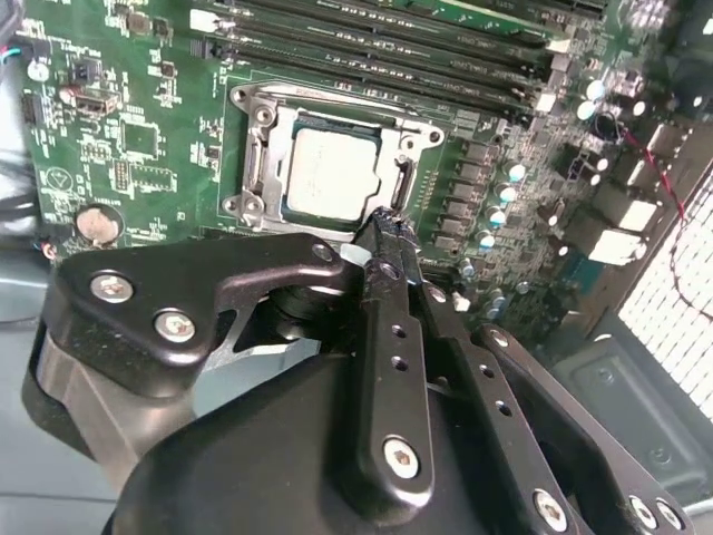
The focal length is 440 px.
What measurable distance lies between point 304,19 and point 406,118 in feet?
0.204

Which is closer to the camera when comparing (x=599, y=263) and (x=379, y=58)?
(x=379, y=58)

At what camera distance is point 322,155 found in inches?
8.31

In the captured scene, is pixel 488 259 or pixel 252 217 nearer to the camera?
pixel 252 217

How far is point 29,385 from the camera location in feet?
0.251

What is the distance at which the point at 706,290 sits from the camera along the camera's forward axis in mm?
189

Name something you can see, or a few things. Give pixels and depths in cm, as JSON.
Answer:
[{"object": "cpu cover", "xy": [257, 156], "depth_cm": 21.1}]

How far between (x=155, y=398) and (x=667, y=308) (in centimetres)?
22.6

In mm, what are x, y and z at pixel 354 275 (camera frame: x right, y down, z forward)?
(0, 3, 120)

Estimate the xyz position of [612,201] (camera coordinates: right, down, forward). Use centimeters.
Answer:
(13.2, -3.3, 22.5)

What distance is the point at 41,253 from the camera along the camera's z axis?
0.256 m

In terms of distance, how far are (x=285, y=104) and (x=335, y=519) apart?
0.599ft

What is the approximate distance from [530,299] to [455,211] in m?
0.087

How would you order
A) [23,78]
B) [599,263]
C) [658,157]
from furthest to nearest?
[599,263]
[658,157]
[23,78]

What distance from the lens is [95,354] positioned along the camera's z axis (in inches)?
2.58

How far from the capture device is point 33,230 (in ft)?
0.815

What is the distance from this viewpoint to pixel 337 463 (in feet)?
0.212

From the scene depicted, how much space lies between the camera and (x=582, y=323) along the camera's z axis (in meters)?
0.254
